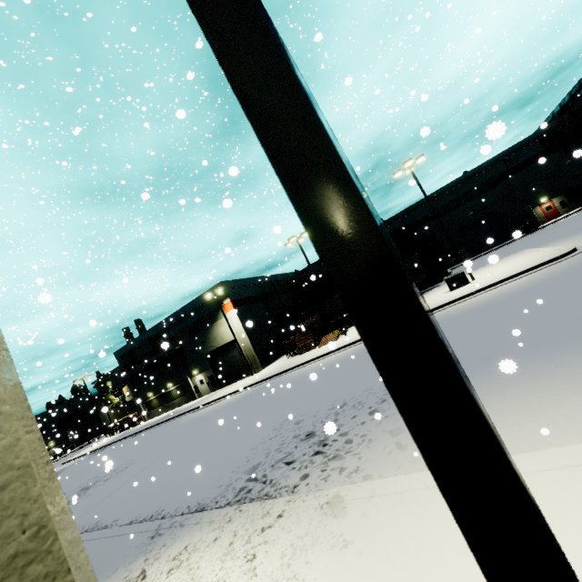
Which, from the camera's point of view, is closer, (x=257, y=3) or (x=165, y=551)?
(x=257, y=3)

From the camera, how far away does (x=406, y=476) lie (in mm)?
4734

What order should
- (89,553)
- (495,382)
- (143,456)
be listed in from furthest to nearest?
1. (143,456)
2. (89,553)
3. (495,382)

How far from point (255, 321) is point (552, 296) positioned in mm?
28415

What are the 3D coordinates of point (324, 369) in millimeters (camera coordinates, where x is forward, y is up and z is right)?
(17672, -4777, 2016)

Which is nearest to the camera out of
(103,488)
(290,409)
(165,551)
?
(165,551)

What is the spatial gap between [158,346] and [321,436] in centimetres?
3560

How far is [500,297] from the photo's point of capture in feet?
46.0

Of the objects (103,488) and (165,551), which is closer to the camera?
(165,551)

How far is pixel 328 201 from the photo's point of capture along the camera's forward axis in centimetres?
78

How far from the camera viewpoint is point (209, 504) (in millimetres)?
7887

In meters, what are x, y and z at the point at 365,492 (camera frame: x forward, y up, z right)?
(4.88, -3.38, 1.24)

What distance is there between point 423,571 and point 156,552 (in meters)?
5.89

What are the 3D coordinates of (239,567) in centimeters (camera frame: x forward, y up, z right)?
(464, -442, -82)

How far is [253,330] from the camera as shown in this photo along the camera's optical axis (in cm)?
3400

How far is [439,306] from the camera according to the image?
18125 mm

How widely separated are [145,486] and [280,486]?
880 centimetres

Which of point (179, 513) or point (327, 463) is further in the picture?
point (179, 513)

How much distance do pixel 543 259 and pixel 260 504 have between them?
62.9 ft

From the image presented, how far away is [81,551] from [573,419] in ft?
21.5

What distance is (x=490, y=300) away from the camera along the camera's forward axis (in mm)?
14430

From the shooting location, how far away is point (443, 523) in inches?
144

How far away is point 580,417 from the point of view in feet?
15.1
